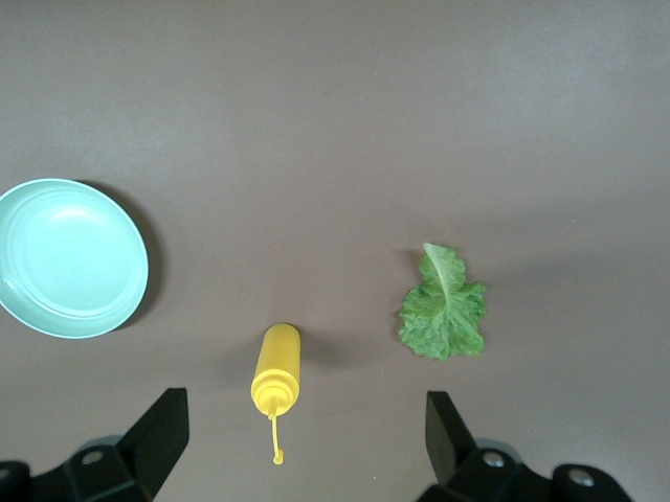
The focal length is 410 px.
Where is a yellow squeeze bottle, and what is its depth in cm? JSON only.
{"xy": [275, 386], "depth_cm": 39.1}
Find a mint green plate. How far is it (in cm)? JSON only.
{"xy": [73, 251], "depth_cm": 50.0}
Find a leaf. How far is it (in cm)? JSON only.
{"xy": [443, 311], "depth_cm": 50.7}
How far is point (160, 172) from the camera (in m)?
0.487
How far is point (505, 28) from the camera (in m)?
0.460
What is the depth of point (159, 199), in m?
0.494
